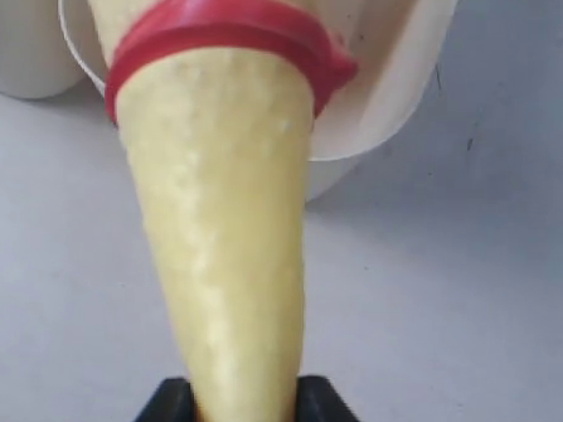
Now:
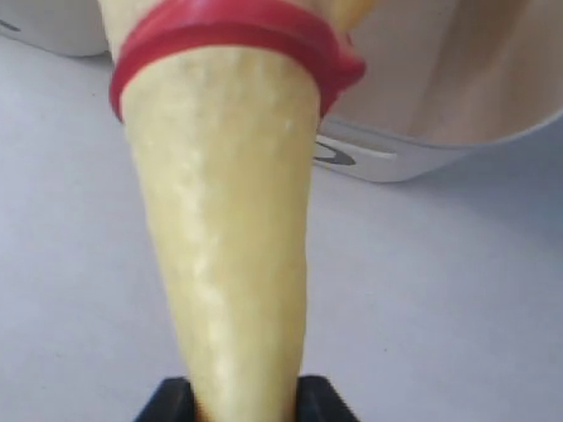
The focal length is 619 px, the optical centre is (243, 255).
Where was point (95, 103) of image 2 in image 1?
[44, 138]
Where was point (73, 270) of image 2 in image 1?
[22, 280]
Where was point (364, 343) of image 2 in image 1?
hidden
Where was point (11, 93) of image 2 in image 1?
out of view
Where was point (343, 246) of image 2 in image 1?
hidden
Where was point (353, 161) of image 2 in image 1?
hidden
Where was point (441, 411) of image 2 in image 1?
hidden
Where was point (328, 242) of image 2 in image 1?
hidden
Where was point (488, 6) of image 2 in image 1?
[366, 67]
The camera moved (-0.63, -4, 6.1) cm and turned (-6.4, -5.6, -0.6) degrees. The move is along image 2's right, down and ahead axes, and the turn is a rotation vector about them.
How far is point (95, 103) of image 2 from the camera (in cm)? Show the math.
In image 1: (44, 138)
Lens distortion: small
Corrected for the turn = (44, 138) rotated by (6.4, 5.6, 0.6) degrees = (106, 67)
Shift in y = 67 - 103 = -36 px
Pixels from centre = 67 - 255 = -188 px
Depth = (focal length · move down - pixels from centre · move ahead) / shift = (619 · (-4) - (-188) · 6.1) / (-36) = (-2476 - (-1146.8)) / (-36) = -1329.2 / (-36) = 36.9 cm
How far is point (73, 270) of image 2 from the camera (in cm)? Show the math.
In image 1: (22, 280)
Lens distortion: small
Corrected for the turn = (22, 280) rotated by (6.4, 5.6, 0.6) degrees = (88, 209)
Shift in y = 209 - 270 = -61 px
Pixels from centre = 209 - 255 = -46 px
Depth = (focal length · move down - pixels from centre · move ahead) / shift = (619 · (-4) - (-46) · 6.1) / (-61) = (-2476 - (-280.6)) / (-61) = -2195.4 / (-61) = 36.0 cm
